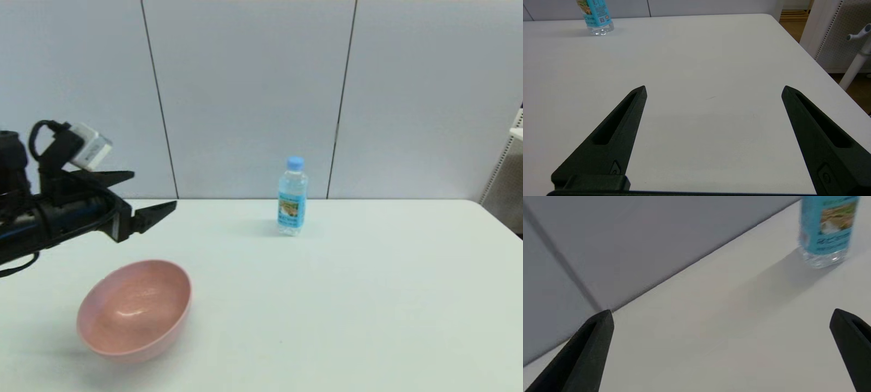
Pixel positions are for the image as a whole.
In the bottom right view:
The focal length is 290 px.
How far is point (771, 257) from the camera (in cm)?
41.1
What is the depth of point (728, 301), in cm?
38.0
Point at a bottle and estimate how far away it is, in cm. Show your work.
Location: (830, 224)
Opposite edges: (800, 213), (853, 218)
Apparent size = √((853 - 800)² + (218 - 213)²) = 53 px
Actual size ≈ 6.0 cm
Distance = focal length · actual size / apparent size = 290 · 6.0 / 53 = 32.8 cm
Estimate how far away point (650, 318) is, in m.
0.389
